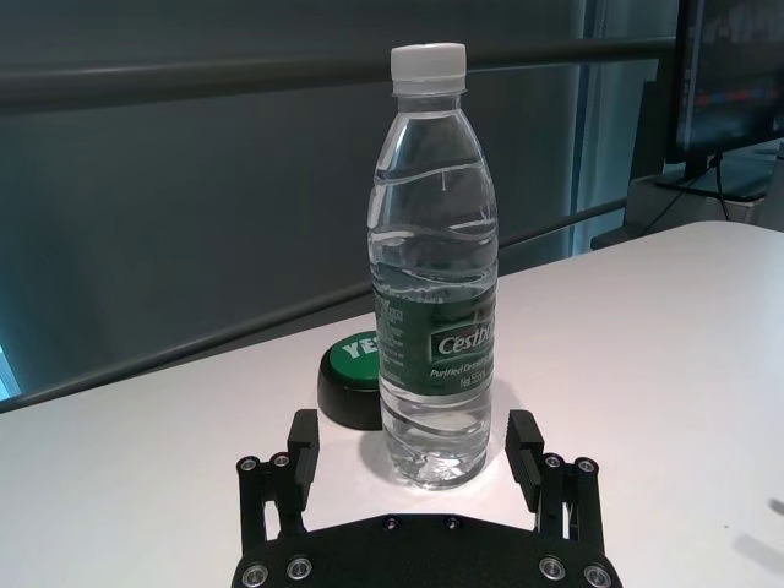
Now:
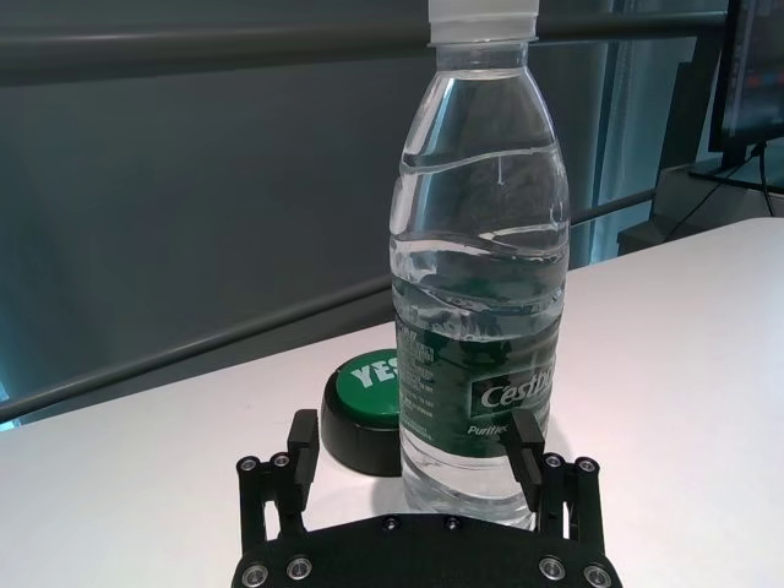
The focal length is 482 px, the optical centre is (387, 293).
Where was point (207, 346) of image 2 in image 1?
[210, 344]
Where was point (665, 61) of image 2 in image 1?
[632, 81]
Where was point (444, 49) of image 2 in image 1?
[402, 98]
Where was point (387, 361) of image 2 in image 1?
[372, 339]
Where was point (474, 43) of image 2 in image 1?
[423, 95]
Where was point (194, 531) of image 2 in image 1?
[216, 473]
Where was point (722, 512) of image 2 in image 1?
[637, 448]
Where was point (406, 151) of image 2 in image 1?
[378, 167]
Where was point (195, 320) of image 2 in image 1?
[197, 323]
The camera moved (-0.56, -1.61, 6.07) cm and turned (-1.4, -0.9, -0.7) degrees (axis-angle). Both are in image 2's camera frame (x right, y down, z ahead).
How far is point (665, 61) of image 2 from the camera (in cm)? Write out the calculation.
In image 1: (632, 81)
Lens distortion: small
Without the rotation = (632, 81) rotated by (1.4, 0.9, 0.7) degrees = (647, 68)
Parallax in x = 647 - 665 = -18 px
Pixels from centre = 647 - 387 = 260 px
Depth = (focal length * move right - pixels from centre * move ahead) / parallax = (482 * (-0.56) - 260 * 6.07) / (-18) = (-269.92 - 1578.2) / (-18) = -1848.12 / (-18) = 102.7 cm
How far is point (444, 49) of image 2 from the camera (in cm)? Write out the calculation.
In image 1: (402, 98)
Lens distortion: small
Without the rotation = (402, 98) rotated by (1.4, 0.9, 0.7) degrees = (412, 84)
Parallax in y = 84 - 49 = 35 px
Pixels from centre = 84 - 293 = -209 px
Depth = (focal length * move down - pixels from centre * move ahead) / parallax = (482 * (-1.61) - (-209) * 6.07) / 35 = (-776.02 - (-1268.63)) / 35 = 492.61 / 35 = 14.1 cm
